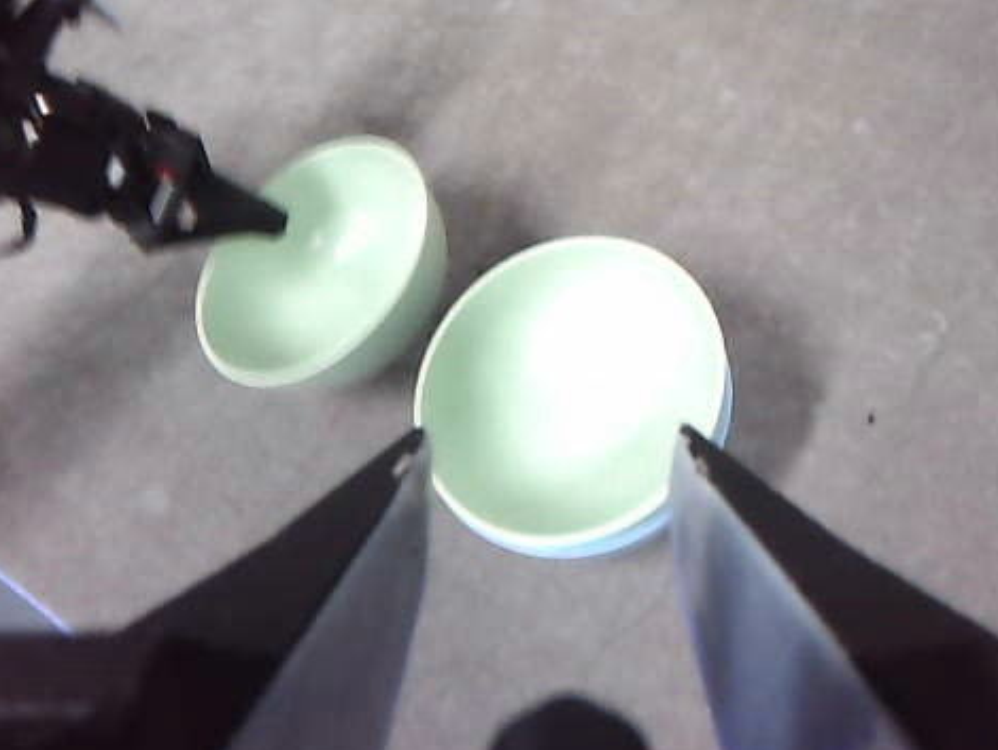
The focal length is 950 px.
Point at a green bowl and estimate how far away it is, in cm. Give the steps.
Position in the image: (328, 300)
Endpoints: (227, 375), (422, 179)
Span in pixels = √((422 − 227)² + (375 − 179)²) = 276 px
True span ≈ 13.8 cm
Depth = focal length × true span ÷ span in pixels = 950 × 13.8 ÷ 276 = 47.5 cm
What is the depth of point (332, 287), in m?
0.529
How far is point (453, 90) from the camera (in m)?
0.607
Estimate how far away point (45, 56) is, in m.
0.400
